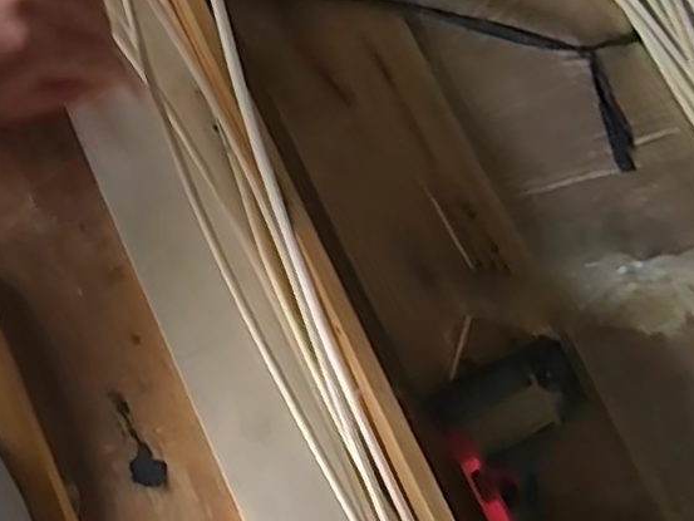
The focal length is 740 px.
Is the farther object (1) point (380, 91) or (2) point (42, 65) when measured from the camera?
(1) point (380, 91)

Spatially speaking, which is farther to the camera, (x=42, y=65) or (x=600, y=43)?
(x=600, y=43)

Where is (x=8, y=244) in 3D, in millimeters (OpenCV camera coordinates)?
(-228, -10, 463)

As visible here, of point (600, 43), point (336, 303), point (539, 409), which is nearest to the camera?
point (336, 303)

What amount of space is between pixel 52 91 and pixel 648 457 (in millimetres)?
542

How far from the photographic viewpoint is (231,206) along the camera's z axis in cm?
48.2

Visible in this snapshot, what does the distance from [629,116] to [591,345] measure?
20.0cm

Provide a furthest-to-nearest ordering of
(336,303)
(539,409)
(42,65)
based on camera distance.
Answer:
(539,409)
(336,303)
(42,65)

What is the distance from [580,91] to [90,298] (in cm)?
45.4

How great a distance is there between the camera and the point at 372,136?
0.641 m

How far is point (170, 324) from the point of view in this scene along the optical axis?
0.476m

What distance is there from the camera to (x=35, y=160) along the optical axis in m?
0.468

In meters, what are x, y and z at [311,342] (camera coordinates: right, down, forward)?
(-0.026, 0.048, 0.470)

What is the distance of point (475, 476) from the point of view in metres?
0.484

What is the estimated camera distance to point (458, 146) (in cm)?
66.1

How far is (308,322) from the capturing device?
470 millimetres

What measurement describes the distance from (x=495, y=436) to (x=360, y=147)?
244mm

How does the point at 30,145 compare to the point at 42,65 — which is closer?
the point at 42,65

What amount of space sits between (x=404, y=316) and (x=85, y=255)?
0.270 m

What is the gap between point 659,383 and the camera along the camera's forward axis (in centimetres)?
68.1

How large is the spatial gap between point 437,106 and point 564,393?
0.247m

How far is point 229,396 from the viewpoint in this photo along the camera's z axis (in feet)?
1.548

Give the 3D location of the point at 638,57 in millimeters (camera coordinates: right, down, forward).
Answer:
(242, -181, 694)
